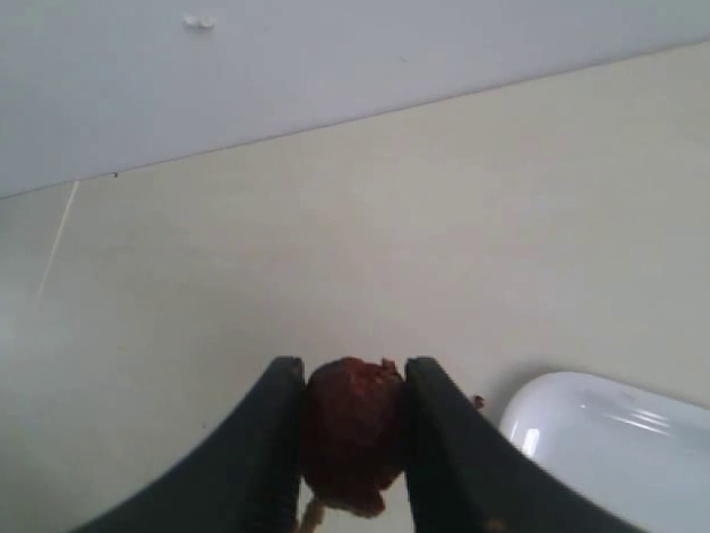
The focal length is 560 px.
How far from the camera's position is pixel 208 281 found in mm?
479

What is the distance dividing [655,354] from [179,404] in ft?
1.15

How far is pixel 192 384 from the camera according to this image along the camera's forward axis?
45.0 cm

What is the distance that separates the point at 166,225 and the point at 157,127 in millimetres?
103

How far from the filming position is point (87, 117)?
0.51 meters

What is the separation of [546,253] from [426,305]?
2.86 inches

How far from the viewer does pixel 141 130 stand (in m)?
0.52

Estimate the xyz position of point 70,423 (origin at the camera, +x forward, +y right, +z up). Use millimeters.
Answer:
(572, -282, -155)

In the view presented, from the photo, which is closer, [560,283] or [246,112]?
[560,283]

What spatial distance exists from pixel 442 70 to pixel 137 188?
1.406 ft

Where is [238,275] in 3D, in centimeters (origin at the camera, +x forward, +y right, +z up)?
(45.3, -9.3, -0.7)

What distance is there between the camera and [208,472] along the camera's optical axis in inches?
2.98

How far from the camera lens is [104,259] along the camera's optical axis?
636mm

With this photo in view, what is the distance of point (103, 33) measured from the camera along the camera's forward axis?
0.35 meters

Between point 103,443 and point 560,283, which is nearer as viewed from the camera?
point 560,283

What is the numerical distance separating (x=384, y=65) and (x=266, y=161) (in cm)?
17.6

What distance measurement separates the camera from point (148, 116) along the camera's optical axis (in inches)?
18.94

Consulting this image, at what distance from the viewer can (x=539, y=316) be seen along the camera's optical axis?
26.9 cm

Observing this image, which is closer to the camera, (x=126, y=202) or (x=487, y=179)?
(x=487, y=179)

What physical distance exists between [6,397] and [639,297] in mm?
741

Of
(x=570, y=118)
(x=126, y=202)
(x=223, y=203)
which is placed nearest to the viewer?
(x=570, y=118)

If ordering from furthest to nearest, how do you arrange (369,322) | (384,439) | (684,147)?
(369,322) → (684,147) → (384,439)

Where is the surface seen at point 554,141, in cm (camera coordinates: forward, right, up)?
(29.1, 10.3, 6.5)
